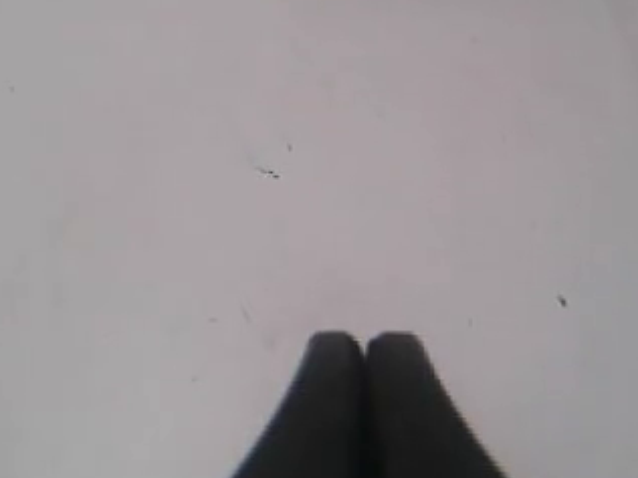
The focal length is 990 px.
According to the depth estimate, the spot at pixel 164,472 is 43.7cm from the camera.
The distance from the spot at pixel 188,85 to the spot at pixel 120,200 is 6.8cm.
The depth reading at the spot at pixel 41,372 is 46.3cm.
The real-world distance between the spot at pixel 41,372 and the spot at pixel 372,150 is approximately 18.1cm.
